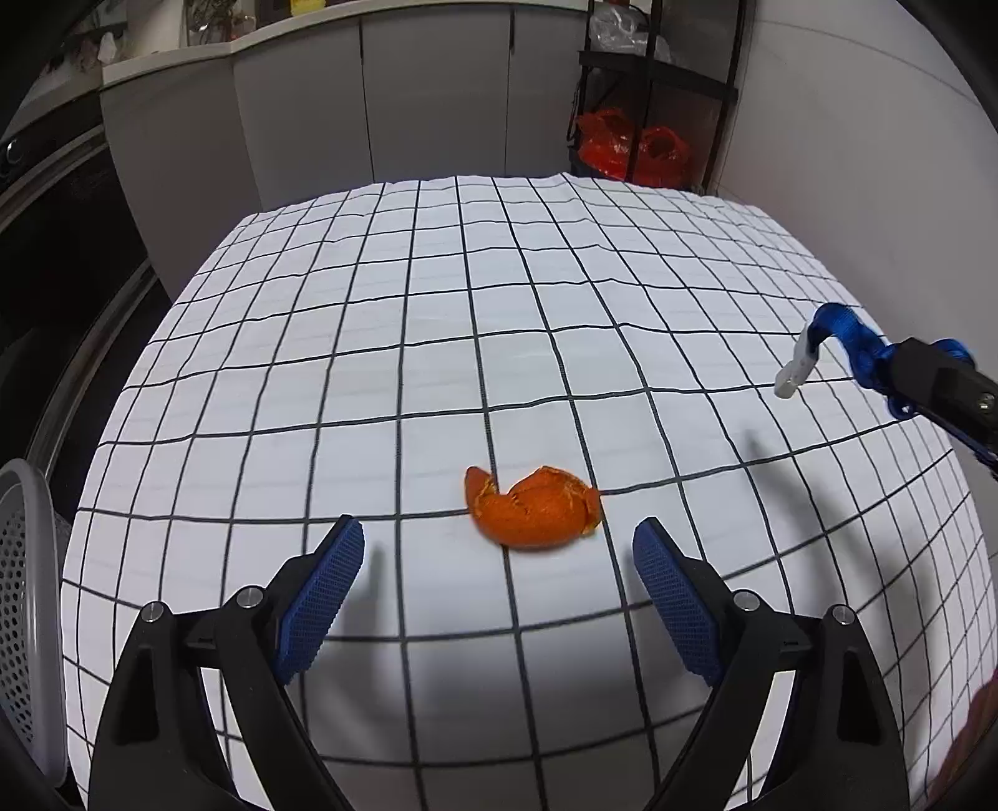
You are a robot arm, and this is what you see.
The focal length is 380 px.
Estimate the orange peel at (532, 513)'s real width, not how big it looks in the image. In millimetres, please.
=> 27 mm
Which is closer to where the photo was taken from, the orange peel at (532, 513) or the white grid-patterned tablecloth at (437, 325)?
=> The orange peel
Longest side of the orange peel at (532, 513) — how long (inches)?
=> 1.8 in
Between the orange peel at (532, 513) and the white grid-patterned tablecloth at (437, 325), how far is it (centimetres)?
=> 12.4 cm
